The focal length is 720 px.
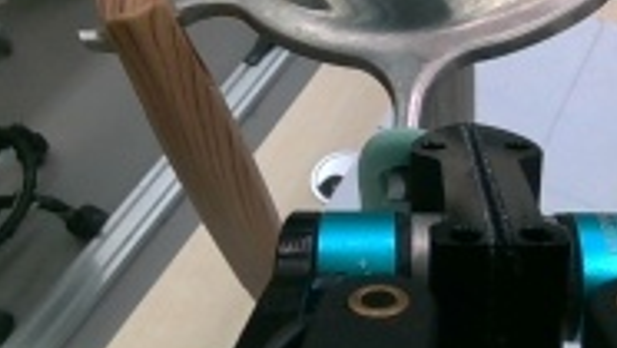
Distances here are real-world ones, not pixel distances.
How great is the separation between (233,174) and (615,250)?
0.262 feet

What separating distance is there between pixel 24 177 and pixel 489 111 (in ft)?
3.083

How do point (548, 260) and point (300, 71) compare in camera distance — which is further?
point (300, 71)

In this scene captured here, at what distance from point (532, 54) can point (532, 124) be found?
0.078 metres

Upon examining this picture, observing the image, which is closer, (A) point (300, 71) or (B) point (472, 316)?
(B) point (472, 316)

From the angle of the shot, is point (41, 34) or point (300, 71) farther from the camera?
point (41, 34)

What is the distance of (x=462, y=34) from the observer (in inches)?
4.67

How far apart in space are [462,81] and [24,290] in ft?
4.206

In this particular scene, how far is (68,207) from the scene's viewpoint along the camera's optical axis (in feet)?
4.301

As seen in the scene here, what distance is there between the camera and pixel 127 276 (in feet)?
4.290

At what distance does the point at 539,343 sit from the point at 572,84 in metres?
0.548

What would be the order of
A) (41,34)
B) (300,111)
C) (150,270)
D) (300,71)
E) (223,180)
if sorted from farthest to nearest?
(41,34), (300,71), (150,270), (300,111), (223,180)

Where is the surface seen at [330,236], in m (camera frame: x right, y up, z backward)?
(0.003, -0.008, -0.091)

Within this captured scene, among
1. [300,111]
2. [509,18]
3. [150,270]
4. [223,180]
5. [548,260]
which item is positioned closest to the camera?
[548,260]

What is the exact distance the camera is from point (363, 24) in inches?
4.88

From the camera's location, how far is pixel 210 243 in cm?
57.9

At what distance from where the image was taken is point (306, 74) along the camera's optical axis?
1.483 m

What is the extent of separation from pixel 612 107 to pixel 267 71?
1008mm

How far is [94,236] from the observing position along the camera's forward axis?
135.9cm

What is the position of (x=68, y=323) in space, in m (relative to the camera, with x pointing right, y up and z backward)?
(-0.395, -0.248, -1.266)

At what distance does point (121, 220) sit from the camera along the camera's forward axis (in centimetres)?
136.8

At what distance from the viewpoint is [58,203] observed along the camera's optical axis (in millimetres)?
1301

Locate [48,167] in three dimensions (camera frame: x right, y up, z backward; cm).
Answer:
(-49.8, 1.4, -146.8)
